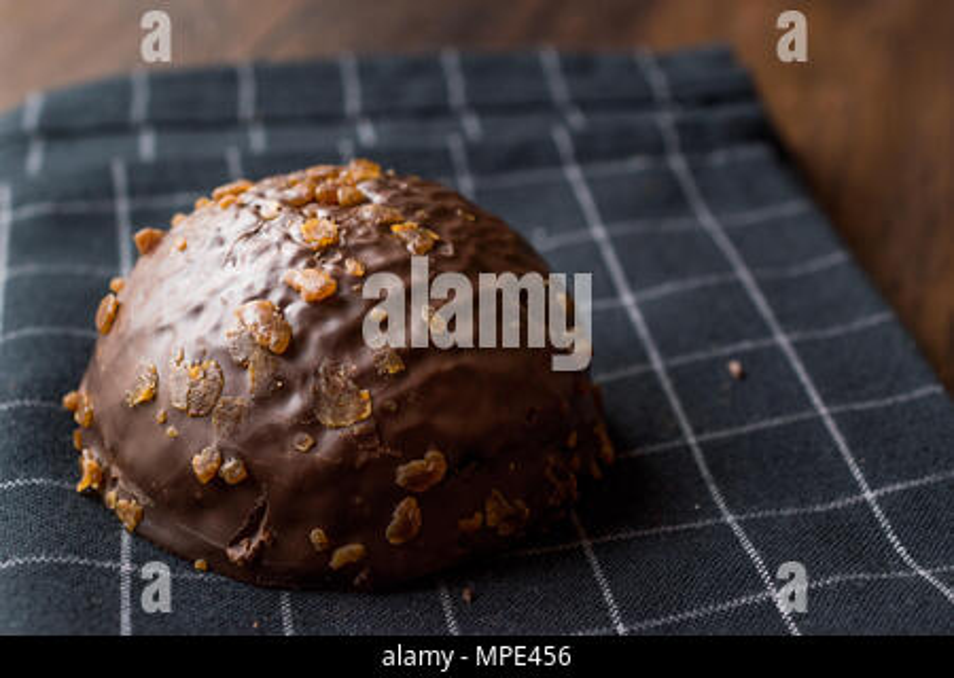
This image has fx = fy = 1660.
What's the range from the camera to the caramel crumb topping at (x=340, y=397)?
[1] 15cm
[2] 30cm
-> 2
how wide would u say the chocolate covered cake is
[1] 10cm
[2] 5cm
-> 1
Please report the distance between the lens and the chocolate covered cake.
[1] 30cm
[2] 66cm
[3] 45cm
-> 1
